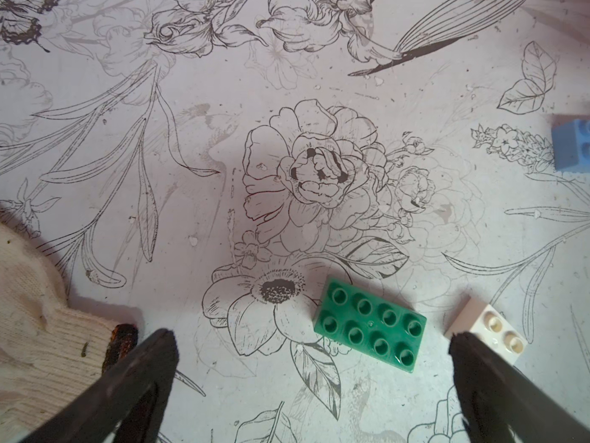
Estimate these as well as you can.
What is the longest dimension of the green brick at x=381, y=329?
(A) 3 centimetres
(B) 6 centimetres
B
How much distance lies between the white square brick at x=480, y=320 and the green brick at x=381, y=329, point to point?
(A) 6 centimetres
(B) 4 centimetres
A
